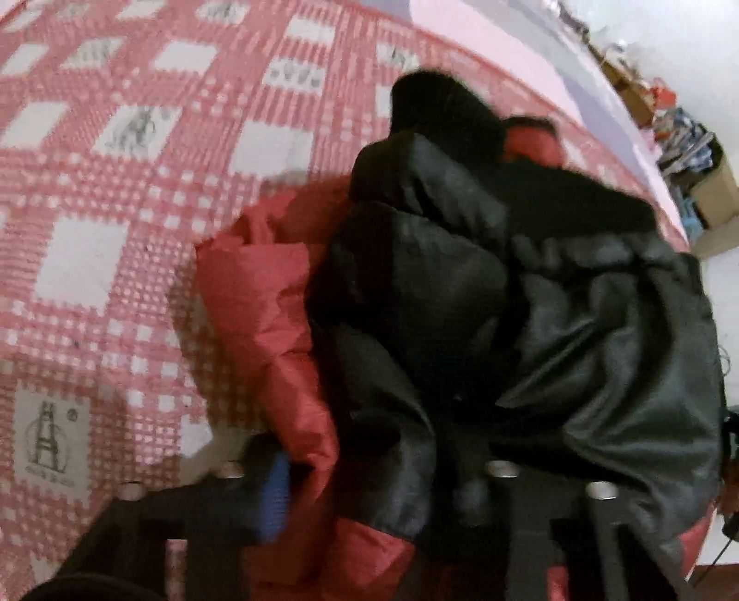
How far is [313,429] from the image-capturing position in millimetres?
88

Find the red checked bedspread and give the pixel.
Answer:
(115, 231)

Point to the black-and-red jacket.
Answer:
[484,301]
